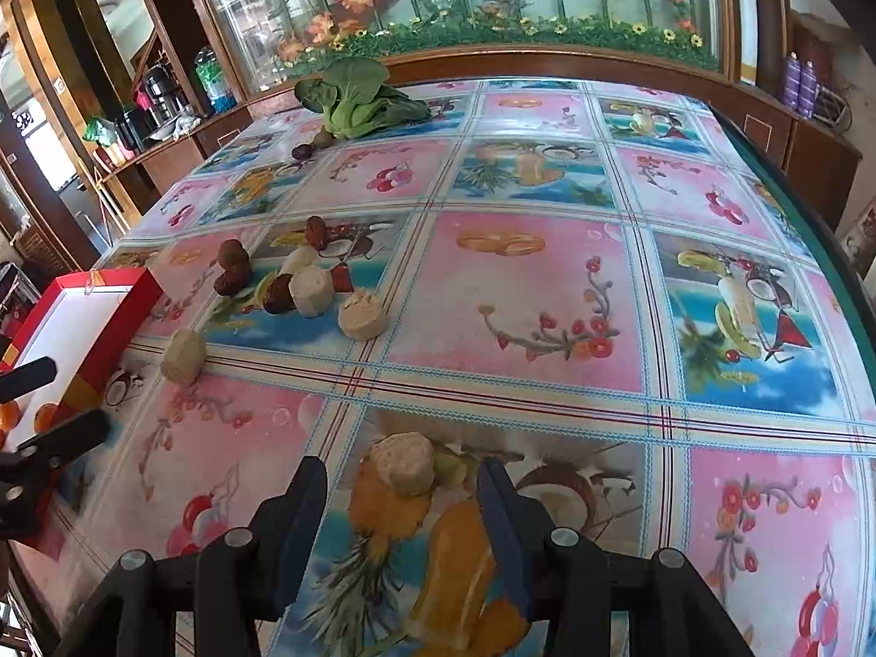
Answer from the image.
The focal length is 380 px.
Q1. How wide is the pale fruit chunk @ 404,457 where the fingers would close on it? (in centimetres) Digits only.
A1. 2.1

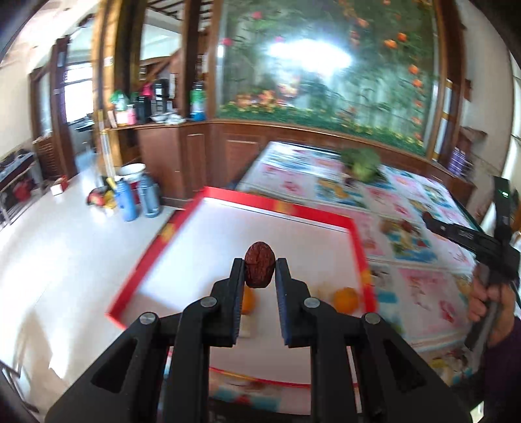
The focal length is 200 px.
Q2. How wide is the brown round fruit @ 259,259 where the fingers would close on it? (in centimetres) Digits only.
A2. 1.7

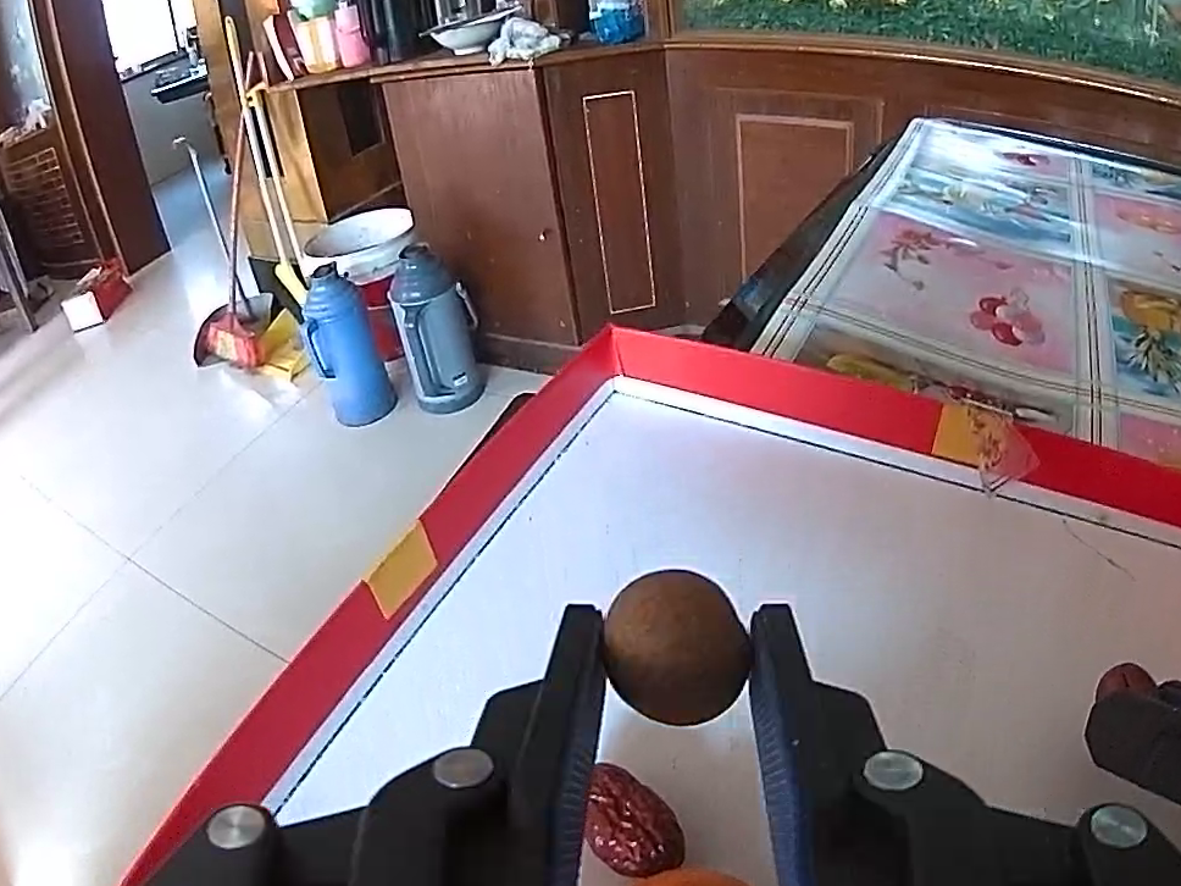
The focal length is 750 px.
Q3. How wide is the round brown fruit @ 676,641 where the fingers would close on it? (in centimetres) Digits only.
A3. 2.1

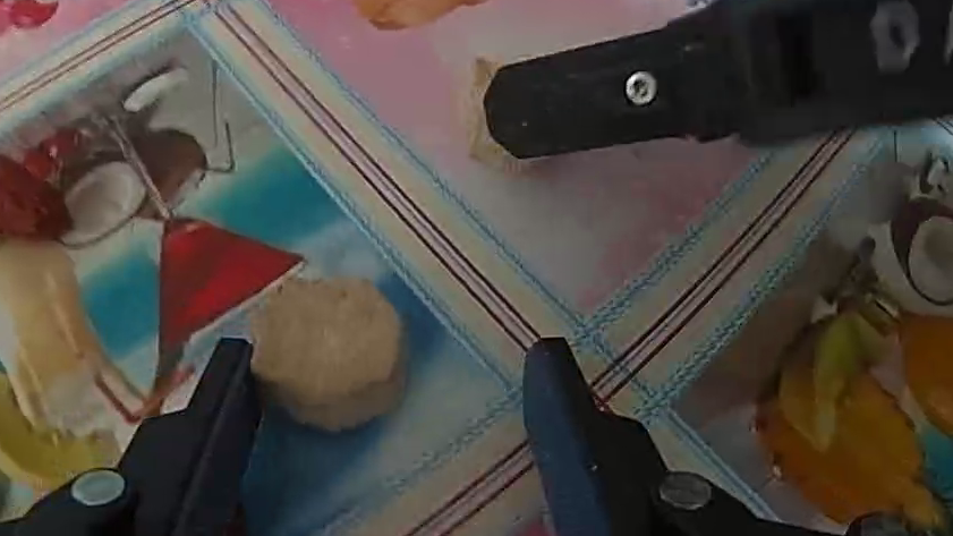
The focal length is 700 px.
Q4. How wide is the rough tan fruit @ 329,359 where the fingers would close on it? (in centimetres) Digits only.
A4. 2.6

